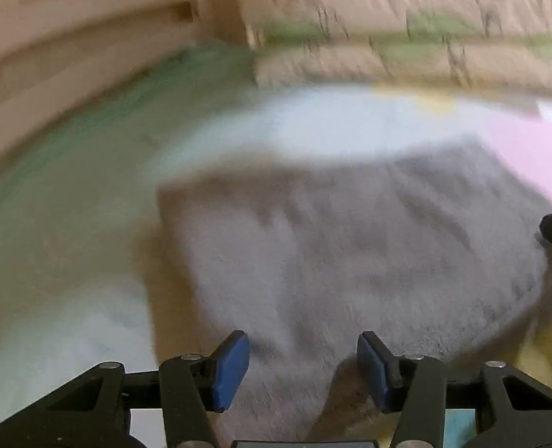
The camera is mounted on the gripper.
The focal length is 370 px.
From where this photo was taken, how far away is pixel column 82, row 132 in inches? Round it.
about 24 in
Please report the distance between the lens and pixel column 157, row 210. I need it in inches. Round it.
about 14 in
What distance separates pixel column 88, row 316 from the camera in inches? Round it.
about 10 in
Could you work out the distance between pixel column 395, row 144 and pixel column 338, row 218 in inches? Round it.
about 9 in
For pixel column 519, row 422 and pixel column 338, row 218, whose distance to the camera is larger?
pixel column 338, row 218
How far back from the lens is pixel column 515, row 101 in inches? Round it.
about 21 in
